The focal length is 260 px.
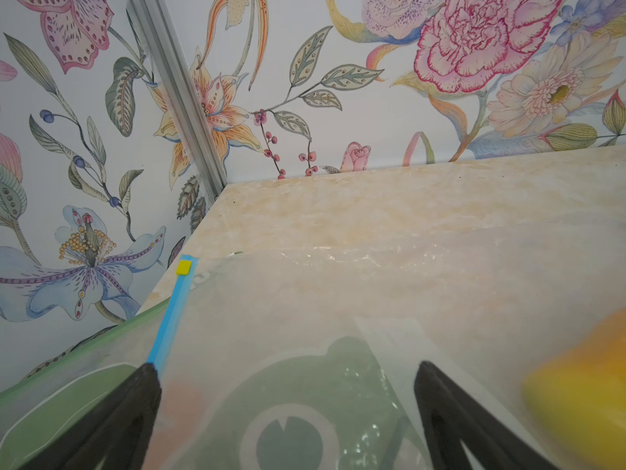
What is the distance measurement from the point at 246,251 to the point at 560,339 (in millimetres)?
294

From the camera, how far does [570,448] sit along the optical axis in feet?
0.53

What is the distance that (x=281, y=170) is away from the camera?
19.65 inches

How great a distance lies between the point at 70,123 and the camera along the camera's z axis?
0.26m

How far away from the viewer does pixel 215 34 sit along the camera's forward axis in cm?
37.6

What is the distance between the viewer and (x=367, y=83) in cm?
40.0

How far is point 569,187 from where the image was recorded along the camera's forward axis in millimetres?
335

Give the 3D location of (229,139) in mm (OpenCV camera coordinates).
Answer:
(-157, -166, 473)

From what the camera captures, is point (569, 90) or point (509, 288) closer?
point (509, 288)

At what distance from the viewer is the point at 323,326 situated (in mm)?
238

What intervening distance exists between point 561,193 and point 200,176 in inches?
20.76

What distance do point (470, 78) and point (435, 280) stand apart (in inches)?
11.65

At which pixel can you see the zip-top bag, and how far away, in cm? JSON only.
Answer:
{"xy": [283, 310], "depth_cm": 25.7}

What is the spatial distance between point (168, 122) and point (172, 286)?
25.8 cm

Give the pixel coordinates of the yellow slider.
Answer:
[183, 267]

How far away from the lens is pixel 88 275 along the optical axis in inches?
10.96

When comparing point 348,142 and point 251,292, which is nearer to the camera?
point 251,292

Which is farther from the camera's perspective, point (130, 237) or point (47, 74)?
point (130, 237)

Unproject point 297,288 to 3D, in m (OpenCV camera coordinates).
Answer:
(-0.017, 0.052, 0.274)

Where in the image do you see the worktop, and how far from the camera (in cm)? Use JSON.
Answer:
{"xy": [404, 204], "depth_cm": 36.0}
